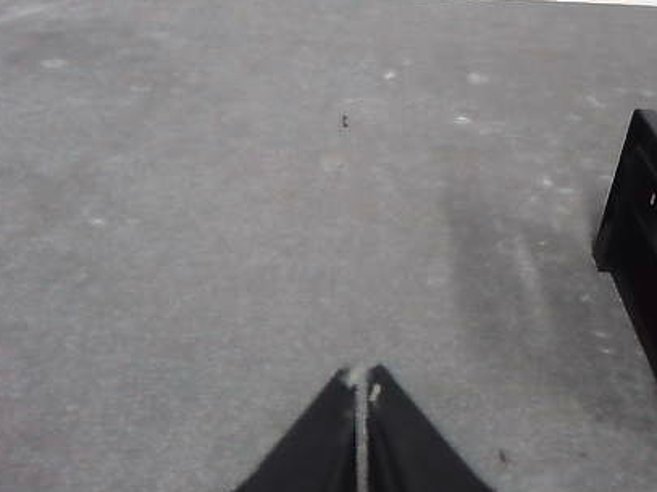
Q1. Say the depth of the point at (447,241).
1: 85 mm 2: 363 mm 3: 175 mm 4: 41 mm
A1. 2

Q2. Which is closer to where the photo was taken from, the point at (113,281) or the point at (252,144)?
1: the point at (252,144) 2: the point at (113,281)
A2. 2

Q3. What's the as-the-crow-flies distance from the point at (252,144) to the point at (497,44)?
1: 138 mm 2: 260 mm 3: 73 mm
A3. 2

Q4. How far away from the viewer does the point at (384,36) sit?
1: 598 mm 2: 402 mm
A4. 1

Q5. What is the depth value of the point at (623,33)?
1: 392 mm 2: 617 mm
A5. 2

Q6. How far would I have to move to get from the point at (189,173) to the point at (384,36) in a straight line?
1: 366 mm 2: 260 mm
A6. 2

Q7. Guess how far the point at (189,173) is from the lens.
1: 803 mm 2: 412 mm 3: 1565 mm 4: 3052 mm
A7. 2

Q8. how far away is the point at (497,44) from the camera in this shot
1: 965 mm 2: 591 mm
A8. 2

